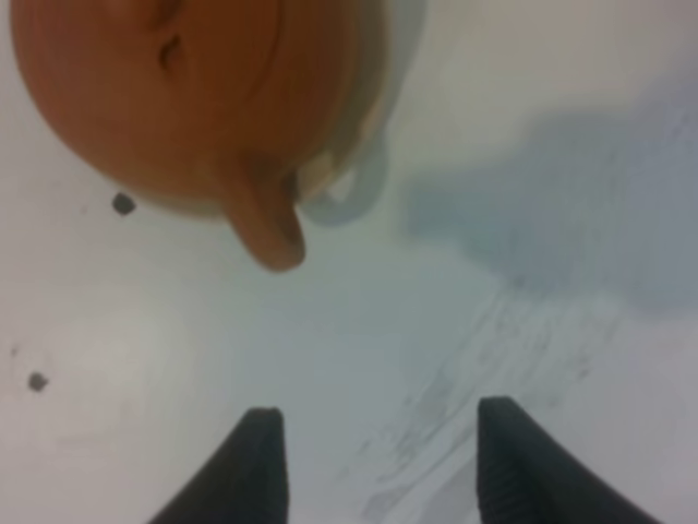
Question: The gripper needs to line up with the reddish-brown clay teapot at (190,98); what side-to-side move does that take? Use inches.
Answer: For the reddish-brown clay teapot at (190,98): 1.5 in to the left.

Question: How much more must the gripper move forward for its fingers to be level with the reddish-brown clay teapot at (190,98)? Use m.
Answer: Approx. 0.062 m.

